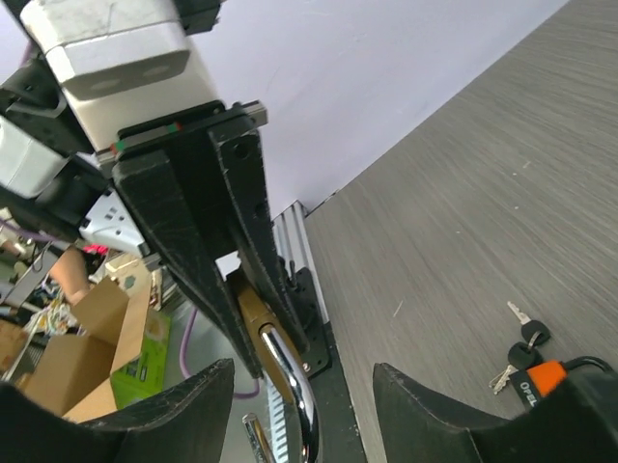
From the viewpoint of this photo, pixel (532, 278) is 34.7 cm away.
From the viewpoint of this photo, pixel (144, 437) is 6.6 cm away.
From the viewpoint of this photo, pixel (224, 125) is 16.2 cm away.
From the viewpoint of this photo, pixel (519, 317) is 34.0 cm away.
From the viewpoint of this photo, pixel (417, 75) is 56.6 cm away.
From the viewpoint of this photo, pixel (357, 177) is 55.9 cm away.
